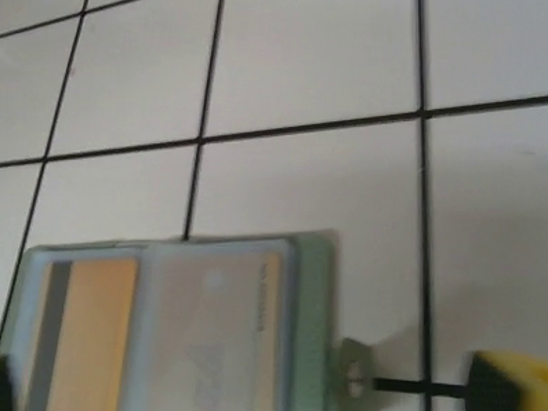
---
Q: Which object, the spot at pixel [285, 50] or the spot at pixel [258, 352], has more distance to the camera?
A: the spot at pixel [285, 50]
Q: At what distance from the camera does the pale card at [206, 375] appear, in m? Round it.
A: around 0.20 m
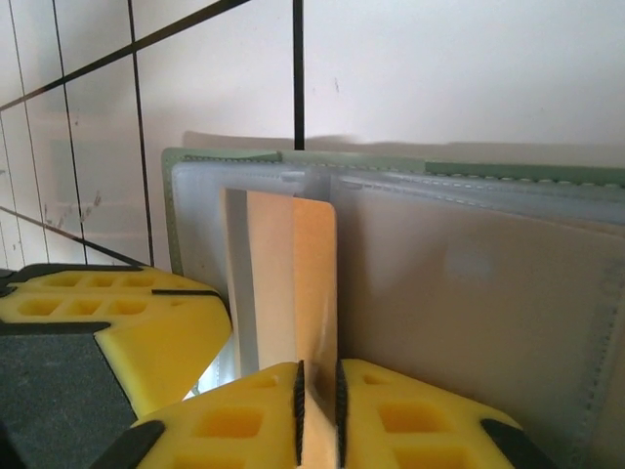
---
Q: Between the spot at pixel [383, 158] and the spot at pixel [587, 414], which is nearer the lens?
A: the spot at pixel [587, 414]
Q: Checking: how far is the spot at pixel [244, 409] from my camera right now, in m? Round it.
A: around 0.07 m
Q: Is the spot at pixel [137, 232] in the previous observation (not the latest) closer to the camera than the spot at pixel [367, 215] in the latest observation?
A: no
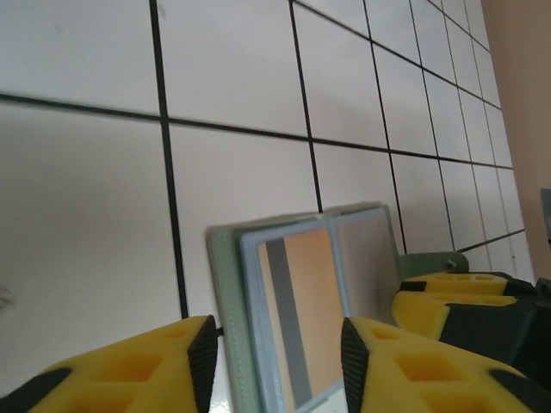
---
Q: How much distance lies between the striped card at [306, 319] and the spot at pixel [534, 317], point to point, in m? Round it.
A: around 0.11 m
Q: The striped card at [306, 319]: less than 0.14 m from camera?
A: no
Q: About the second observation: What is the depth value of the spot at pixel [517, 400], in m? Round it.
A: around 0.07 m
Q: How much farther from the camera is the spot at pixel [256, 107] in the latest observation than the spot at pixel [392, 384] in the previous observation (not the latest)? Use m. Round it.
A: 0.12 m
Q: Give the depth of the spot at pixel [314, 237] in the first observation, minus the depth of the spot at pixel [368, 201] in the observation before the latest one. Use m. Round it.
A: 0.13 m
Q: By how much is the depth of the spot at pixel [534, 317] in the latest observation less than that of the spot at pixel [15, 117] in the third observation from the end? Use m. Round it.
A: 0.15 m
